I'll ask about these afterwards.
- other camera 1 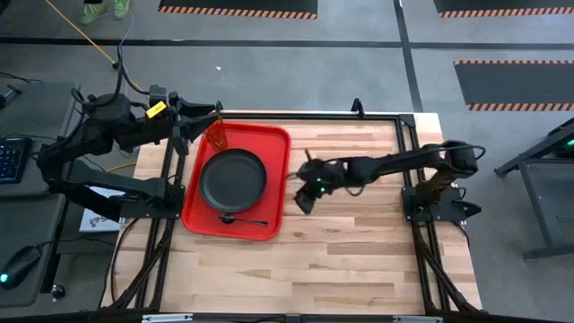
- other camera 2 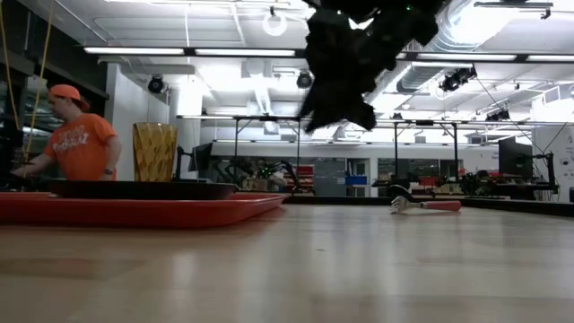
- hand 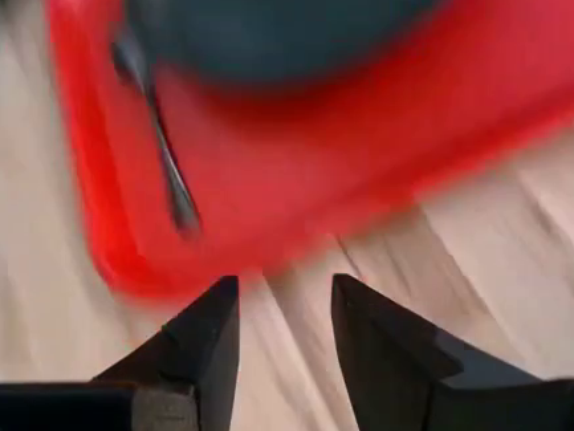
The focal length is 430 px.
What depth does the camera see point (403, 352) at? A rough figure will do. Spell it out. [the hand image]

sixty-eight millimetres

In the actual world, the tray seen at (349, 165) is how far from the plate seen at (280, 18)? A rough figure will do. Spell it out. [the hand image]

one hundred four millimetres

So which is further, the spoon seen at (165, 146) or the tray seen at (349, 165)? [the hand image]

the spoon

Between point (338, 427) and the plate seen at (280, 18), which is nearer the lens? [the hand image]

point (338, 427)

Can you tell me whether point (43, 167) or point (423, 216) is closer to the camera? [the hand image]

point (423, 216)

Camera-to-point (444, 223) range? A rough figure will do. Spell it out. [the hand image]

two hundred fourteen millimetres

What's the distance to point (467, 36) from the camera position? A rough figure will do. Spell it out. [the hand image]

two hundred thirty-two millimetres

